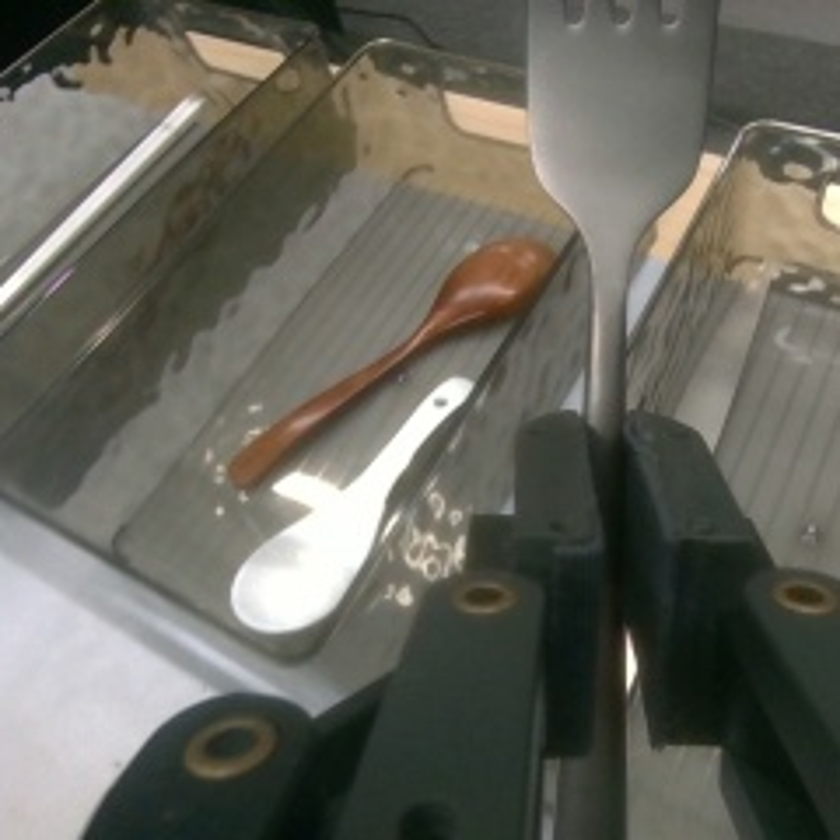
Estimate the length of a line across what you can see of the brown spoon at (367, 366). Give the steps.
True size ≈ 16.7 cm
Edges: (243, 448), (547, 248)
Size in the image = √((547 − 243)² + (448 − 248)²) = 364 px
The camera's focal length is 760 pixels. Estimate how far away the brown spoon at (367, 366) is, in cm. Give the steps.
Distance from the camera = focal length × true size ÷ size in the image = 760 × 16.7 ÷ 364 = 34.9 cm
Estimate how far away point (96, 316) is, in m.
0.32
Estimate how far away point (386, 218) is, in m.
0.41
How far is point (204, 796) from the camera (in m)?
0.05
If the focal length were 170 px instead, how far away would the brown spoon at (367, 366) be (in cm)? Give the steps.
Distance from the camera = focal length × true size ÷ size in the image = 170 × 16.7 ÷ 364 = 7.8 cm
